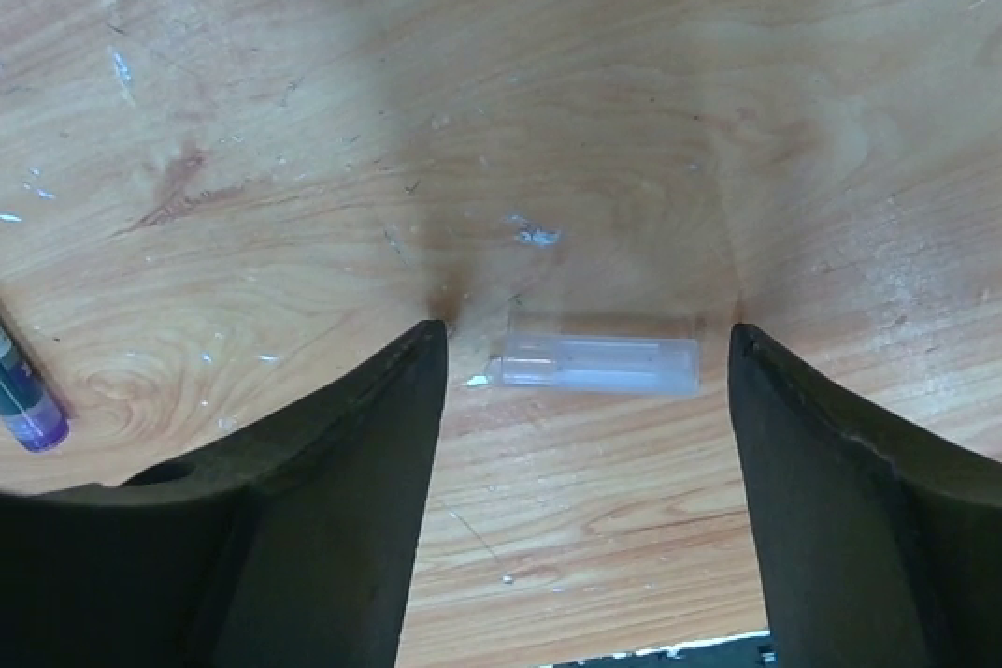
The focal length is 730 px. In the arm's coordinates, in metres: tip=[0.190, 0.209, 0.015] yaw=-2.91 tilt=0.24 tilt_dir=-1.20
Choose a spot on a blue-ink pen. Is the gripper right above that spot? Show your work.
Blue-ink pen: pixel (30, 412)
Spot straight below the gripper: (562, 330)
Gap right in the image ≈ -0.120 m
Gap up in the image ≈ -0.022 m
Image right, in the arm's axes = (cos(yaw), sin(yaw)) = (cos(-2.91), sin(-2.91)) = (-0.973, -0.230)
Image up, in the arm's axes = (-sin(yaw), cos(yaw)) = (0.230, -0.973)
Move = gap right × image right + gap up × image up = -0.120 × (-0.973, -0.230) + (-0.022) × (0.230, -0.973) = (0.112, 0.049) m
Target = tip + move = (0.190, 0.209) + (0.112, 0.049) = (0.302, 0.258) m
Length of the move = √(0.112² + 0.049²) = 0.122 m
Lined up (within 0.02 m)? 0.122 ≥ 0.02, so no
